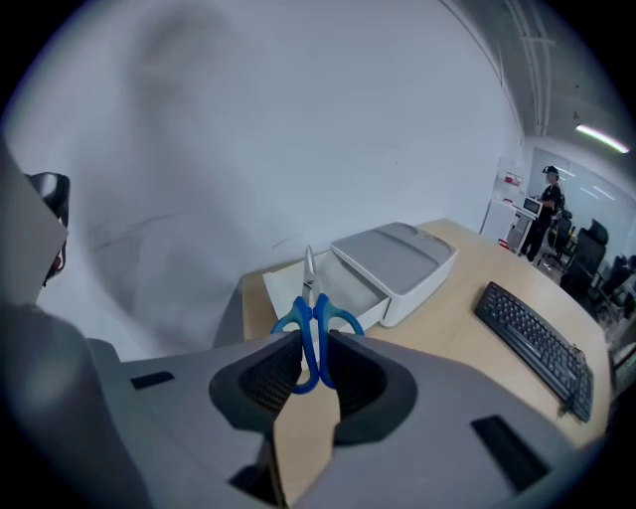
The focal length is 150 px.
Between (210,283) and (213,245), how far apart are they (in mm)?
119

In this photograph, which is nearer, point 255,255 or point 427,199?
point 255,255

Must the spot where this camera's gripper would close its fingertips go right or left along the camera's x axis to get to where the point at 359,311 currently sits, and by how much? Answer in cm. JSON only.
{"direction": "right", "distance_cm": 8.1}

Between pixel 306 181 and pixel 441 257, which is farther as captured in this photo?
pixel 306 181

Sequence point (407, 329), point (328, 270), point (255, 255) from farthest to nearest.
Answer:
point (255, 255), point (328, 270), point (407, 329)

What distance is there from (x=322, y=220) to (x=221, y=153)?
293 millimetres

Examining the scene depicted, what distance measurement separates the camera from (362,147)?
0.343m

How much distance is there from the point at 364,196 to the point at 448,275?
1.063 feet

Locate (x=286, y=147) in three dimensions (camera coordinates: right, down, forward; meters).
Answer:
(-0.069, -0.244, 0.286)

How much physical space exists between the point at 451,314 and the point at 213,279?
572 millimetres

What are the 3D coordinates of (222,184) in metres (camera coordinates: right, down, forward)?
(-0.207, -0.158, 0.273)

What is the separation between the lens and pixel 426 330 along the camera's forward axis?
0.704 ft

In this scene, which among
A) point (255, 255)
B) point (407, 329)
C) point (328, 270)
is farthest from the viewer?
point (255, 255)

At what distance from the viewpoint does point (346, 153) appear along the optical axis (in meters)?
0.338

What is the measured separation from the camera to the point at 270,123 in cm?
24.7

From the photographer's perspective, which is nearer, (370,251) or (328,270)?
(370,251)

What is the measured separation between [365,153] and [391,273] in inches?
13.30

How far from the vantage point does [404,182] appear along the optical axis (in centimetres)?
45.1

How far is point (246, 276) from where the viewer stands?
0.380 metres

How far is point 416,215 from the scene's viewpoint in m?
0.556

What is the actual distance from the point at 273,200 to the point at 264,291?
21.4cm

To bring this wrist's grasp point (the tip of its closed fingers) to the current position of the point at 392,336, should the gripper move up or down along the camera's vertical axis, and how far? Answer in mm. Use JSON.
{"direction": "down", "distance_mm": 79}

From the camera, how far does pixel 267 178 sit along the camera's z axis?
305 millimetres

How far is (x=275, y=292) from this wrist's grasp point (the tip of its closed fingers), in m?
0.152

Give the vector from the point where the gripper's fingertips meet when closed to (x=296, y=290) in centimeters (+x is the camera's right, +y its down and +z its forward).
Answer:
(-3.4, 1.3, 18.2)

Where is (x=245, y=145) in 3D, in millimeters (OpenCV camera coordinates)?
(-150, -234, 253)

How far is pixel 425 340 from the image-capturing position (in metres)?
0.201
